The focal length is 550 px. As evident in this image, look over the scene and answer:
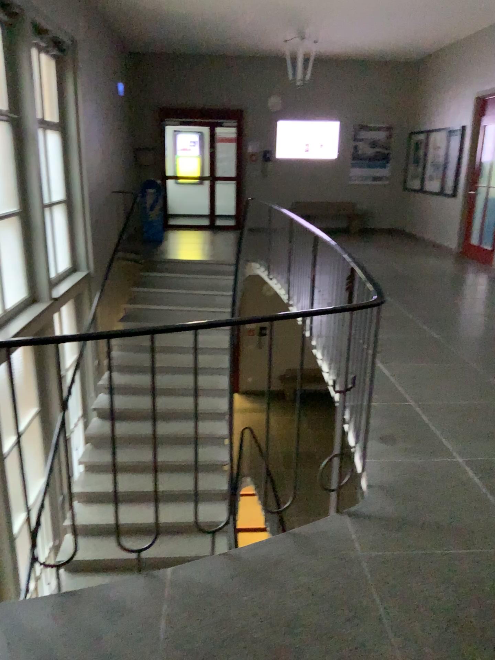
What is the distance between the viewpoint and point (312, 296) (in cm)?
432

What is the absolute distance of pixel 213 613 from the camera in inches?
70.6

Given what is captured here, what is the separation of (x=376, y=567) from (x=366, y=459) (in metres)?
0.77

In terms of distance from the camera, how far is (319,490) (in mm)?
2408

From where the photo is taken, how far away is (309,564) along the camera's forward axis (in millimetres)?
2020

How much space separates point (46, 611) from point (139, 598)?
295 mm

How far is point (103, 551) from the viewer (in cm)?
194

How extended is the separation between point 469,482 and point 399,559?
709 millimetres

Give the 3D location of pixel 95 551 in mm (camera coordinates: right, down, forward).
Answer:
(-533, 808, 1936)

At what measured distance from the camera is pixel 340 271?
13.4ft

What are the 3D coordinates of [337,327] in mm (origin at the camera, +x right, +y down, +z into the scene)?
(697, 36, 4191)

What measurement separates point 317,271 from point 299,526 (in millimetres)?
2379

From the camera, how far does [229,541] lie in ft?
6.98

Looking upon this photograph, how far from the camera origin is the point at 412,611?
1.82 metres

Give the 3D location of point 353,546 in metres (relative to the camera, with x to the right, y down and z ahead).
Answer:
(0.41, 0.86, 2.12)

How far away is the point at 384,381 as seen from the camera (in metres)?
3.74
